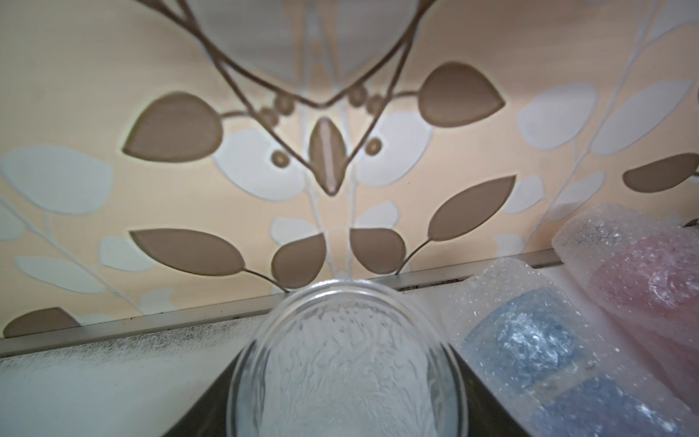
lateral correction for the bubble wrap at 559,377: Right
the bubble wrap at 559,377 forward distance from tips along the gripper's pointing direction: 1.5 in
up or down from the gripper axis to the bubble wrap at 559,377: Down
